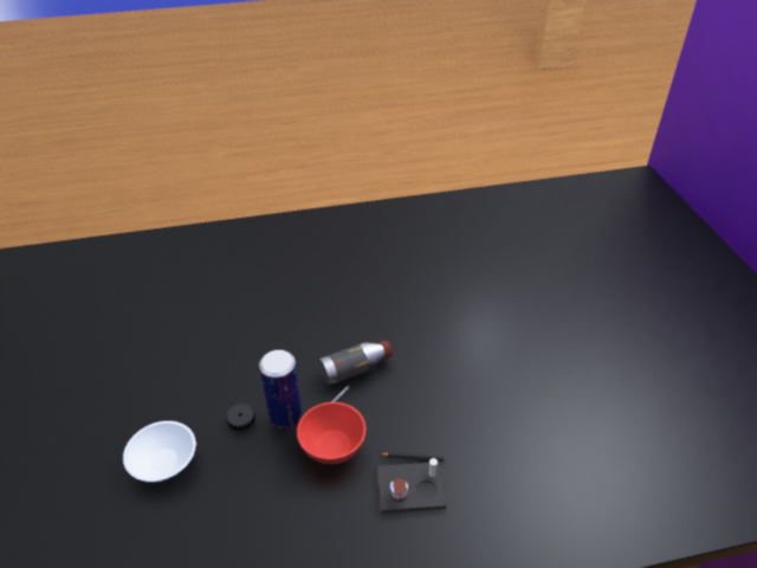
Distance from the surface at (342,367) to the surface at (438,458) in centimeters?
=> 21.8
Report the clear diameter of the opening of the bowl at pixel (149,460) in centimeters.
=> 9.8
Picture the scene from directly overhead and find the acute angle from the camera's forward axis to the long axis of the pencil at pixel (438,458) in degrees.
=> 85
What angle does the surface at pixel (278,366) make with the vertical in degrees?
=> 89
